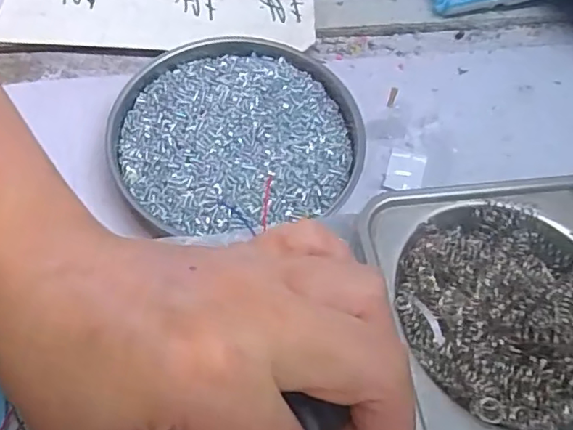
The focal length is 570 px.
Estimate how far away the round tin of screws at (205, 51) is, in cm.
32.3
